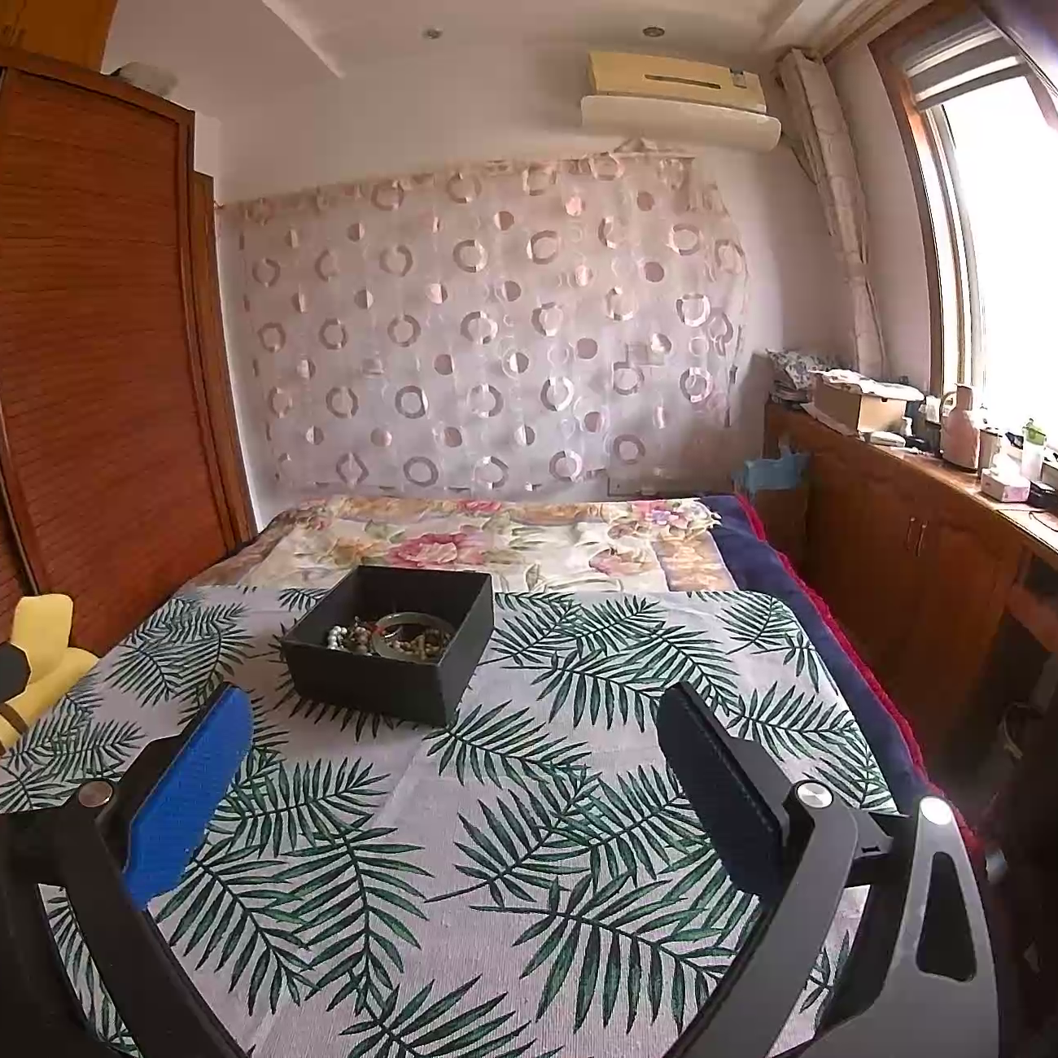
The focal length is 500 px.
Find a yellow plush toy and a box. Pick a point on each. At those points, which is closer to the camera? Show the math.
Yellow plush toy: pixel (43, 618), depth: about 53.6 cm
Box: pixel (337, 677), depth: about 34.1 cm
Depths: 34.1 < 53.6
Closer: box
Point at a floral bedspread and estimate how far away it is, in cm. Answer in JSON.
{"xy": [640, 545], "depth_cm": 121.6}
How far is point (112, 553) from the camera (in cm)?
96.6
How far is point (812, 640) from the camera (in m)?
0.744
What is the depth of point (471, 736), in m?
0.320
